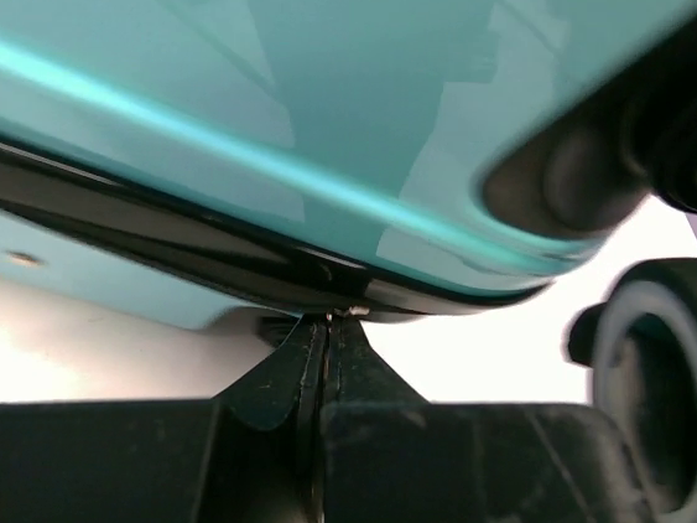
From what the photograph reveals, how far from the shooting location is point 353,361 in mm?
101

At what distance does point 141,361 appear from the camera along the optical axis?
21.4 cm

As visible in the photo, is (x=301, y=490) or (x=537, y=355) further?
(x=537, y=355)

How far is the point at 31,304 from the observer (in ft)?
0.65

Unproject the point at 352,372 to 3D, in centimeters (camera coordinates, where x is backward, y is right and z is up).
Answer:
(-9.5, 0.1, -2.2)

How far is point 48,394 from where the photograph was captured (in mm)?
192

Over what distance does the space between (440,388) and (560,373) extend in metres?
0.12

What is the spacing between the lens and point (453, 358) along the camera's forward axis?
30.6cm

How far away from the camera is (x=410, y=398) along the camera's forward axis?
82 mm

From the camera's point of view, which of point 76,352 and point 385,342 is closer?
point 76,352

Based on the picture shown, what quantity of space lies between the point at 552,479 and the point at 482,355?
0.30 metres

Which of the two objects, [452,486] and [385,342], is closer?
[452,486]

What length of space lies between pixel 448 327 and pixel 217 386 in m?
0.15

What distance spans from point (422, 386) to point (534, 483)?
265mm

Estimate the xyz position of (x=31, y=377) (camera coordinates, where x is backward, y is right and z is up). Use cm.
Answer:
(-19.1, -12.6, -4.6)

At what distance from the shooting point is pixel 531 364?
34.0 cm

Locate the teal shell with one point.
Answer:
(263, 76)

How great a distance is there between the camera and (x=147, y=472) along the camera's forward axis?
31mm
